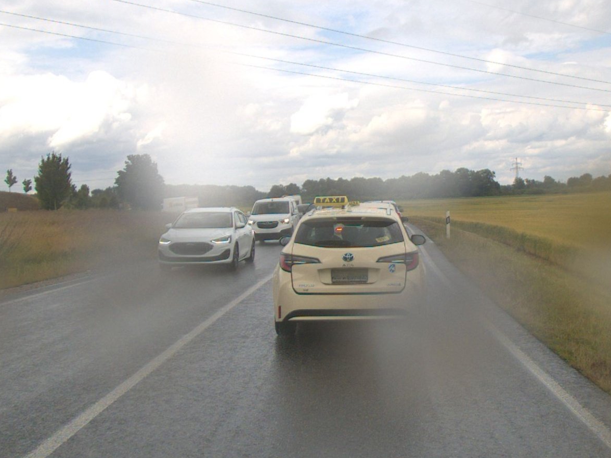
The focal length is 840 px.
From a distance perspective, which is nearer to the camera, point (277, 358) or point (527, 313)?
point (277, 358)

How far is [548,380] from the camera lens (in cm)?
717

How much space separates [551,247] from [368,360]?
71.7ft

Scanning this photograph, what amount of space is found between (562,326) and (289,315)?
11.6 ft

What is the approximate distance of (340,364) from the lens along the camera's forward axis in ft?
26.9

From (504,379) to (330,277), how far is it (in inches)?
88.2

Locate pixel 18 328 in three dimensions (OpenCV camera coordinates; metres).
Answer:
(-3.61, 1.20, 10.91)

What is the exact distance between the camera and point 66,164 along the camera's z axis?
251 feet

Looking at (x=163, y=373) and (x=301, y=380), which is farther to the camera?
(x=301, y=380)

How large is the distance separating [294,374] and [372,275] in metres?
1.55

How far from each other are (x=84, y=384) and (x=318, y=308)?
8.22ft

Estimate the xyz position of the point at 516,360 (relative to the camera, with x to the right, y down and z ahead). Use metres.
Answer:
(2.06, 1.22, 8.11)

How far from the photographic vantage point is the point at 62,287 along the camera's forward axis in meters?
16.4

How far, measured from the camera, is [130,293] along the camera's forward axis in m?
14.8

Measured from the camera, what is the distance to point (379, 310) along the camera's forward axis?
8678 mm

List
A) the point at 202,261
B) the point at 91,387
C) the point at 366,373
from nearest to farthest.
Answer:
the point at 91,387
the point at 366,373
the point at 202,261

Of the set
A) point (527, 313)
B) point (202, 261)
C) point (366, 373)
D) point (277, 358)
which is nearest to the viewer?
point (366, 373)

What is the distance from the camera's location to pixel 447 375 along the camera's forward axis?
7490mm

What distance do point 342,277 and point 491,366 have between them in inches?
70.8

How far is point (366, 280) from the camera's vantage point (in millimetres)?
8768

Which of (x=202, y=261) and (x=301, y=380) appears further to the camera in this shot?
(x=202, y=261)

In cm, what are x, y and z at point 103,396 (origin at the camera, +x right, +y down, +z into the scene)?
(-157, 125, 672)

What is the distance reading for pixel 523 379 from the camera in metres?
7.23
